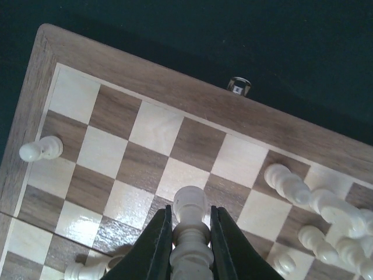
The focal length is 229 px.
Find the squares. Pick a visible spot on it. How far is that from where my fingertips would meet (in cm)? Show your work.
Where the fingertips would meet: at (190, 220), depth ≈ 9.6 cm
Squares: at (152, 129), depth ≈ 15.7 cm
Ahead = object depth − fingertip depth = 15.7 − 9.6 = 6.1 cm
Right of the fingertips ≈ -2.5 cm
Down from the fingertips ≈ -4.1 cm
Straight-line distance = √(ahead² + right² + down²) = √(6.1² + (-2.5)² + (-4.1)²) = 7.8 cm
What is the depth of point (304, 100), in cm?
17.1
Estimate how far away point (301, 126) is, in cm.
15.0
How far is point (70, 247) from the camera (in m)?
0.17
